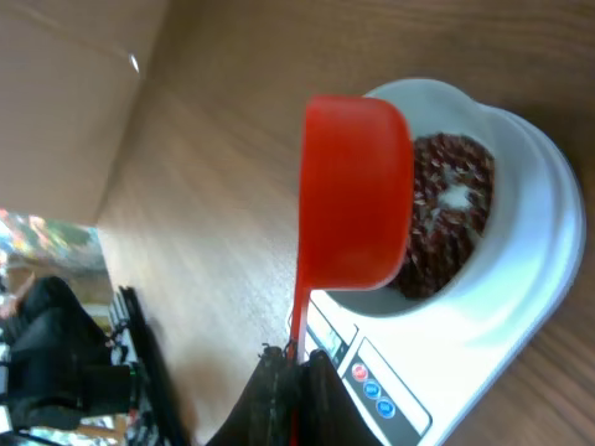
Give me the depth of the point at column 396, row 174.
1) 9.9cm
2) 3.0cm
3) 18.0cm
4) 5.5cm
1
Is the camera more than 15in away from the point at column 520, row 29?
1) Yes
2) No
2
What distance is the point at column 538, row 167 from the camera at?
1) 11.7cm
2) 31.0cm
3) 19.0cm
3
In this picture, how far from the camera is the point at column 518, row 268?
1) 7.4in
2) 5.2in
1
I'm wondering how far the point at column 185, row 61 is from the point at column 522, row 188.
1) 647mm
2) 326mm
1
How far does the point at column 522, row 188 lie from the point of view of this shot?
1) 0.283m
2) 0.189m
2
